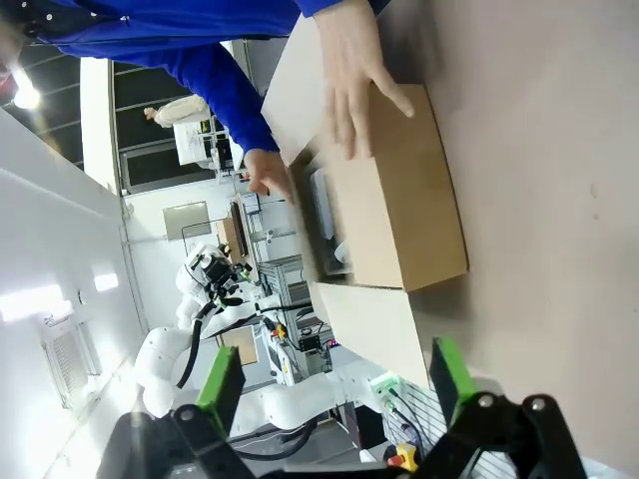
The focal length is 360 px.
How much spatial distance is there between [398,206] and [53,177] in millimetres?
3684

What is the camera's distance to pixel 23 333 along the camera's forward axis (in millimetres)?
1872

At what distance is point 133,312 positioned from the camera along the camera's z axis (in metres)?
4.517

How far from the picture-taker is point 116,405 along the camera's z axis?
10.061ft

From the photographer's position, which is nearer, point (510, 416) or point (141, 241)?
point (510, 416)

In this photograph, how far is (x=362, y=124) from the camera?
369 mm

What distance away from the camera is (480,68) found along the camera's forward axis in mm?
327

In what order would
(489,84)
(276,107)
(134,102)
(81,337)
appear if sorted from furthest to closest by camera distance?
1. (134,102)
2. (81,337)
3. (276,107)
4. (489,84)

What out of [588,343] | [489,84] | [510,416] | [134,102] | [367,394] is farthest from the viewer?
[134,102]

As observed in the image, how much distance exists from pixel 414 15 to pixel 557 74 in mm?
231

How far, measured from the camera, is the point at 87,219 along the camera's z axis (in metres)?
3.577

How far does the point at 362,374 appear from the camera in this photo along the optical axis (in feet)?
3.115

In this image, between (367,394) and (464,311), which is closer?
(464,311)

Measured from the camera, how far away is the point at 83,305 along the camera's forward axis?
3024mm

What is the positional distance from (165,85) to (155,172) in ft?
4.657

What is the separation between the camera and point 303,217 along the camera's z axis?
0.740m

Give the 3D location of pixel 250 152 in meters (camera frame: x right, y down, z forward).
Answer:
(-0.144, -0.197, 0.714)

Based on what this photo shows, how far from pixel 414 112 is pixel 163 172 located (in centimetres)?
549.6

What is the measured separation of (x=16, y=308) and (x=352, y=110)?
8.892ft

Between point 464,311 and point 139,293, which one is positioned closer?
point 464,311

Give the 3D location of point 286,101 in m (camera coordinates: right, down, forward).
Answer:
(-0.059, -0.250, 0.579)

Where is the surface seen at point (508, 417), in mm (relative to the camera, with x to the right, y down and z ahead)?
(56, 51, 89)

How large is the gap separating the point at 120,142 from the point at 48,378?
3.964 m
